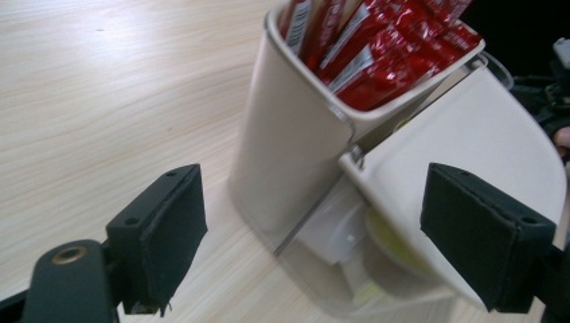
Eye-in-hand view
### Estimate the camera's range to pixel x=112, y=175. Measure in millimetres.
207 mm.

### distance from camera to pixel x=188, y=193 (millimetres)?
82 mm.

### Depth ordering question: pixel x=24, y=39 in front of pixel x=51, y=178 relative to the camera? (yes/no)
No.

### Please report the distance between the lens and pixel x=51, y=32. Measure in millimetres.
264 mm.

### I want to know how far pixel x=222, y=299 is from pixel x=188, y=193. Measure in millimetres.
130 mm.

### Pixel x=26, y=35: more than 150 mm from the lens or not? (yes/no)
Yes.

